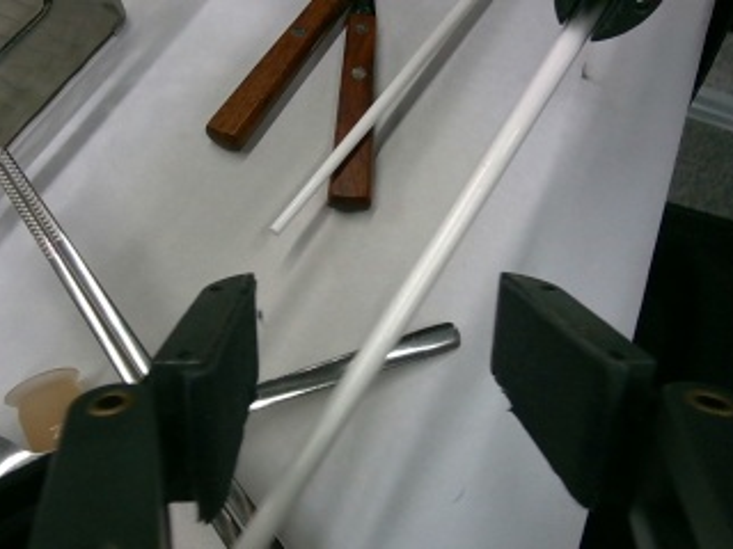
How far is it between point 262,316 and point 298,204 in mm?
41

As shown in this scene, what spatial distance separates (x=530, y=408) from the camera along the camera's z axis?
9.1 cm

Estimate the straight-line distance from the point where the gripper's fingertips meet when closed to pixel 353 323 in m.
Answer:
0.06

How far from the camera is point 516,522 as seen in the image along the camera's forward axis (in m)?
0.15

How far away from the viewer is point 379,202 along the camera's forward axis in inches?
7.61

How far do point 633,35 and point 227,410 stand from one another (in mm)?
258

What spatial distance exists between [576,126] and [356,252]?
0.11 m

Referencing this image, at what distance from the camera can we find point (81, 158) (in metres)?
0.19

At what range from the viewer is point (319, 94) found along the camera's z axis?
0.698 ft

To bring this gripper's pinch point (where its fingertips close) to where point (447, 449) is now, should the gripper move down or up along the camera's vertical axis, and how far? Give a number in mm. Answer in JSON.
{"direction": "down", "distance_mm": 48}

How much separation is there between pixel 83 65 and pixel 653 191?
0.802ft

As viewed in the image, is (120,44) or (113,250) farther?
(120,44)

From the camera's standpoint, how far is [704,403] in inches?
2.65

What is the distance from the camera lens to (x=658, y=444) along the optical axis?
0.07m

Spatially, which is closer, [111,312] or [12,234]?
[111,312]

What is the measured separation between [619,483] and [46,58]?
23.1cm

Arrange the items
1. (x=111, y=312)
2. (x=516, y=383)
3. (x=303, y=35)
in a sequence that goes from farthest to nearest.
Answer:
1. (x=303, y=35)
2. (x=111, y=312)
3. (x=516, y=383)

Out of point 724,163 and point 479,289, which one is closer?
point 479,289

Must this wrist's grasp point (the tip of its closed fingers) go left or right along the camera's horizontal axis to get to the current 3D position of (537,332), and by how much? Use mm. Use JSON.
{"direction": "right", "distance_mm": 27}

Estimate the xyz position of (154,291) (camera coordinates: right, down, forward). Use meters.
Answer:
(-0.075, 0.006, 0.172)

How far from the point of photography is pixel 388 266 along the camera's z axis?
0.18 meters

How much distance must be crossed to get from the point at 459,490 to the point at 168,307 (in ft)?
0.37

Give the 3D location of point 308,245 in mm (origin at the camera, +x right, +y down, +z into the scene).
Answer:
(-22, -11, 184)

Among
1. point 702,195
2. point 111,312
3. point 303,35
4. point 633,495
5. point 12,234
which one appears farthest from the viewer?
point 702,195

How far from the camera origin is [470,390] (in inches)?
6.56

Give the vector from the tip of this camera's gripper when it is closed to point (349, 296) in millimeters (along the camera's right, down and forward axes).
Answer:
(-9, 0, 63)

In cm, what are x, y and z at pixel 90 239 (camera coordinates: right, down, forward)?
(-10.3, -1.3, 17.8)
